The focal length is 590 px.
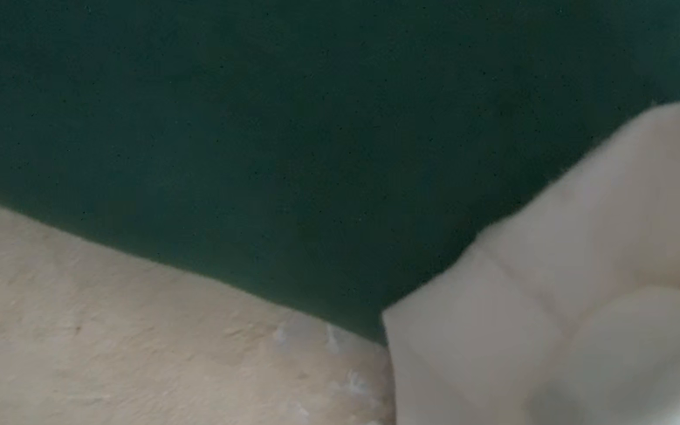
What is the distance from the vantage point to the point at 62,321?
0.521 feet

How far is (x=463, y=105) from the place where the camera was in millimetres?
131

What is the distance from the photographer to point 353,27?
0.132 metres

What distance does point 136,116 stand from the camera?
0.425ft

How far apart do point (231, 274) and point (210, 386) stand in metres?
0.036

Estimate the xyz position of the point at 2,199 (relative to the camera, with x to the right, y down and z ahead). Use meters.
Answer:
(-0.066, -0.003, 0.138)

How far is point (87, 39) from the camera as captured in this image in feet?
0.427

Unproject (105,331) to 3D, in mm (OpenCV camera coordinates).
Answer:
(-54, 26, 159)

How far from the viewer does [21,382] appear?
0.521 ft

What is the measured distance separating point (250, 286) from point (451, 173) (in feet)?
0.166

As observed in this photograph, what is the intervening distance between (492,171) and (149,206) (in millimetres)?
72

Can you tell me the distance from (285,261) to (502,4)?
7.4 centimetres

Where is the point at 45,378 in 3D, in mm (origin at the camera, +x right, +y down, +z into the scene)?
(-66, 36, 159)

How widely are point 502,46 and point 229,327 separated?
94 mm

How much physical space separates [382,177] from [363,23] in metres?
0.033

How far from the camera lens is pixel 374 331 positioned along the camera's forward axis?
0.138m

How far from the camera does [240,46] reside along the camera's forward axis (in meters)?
0.131

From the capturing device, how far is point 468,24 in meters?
0.132
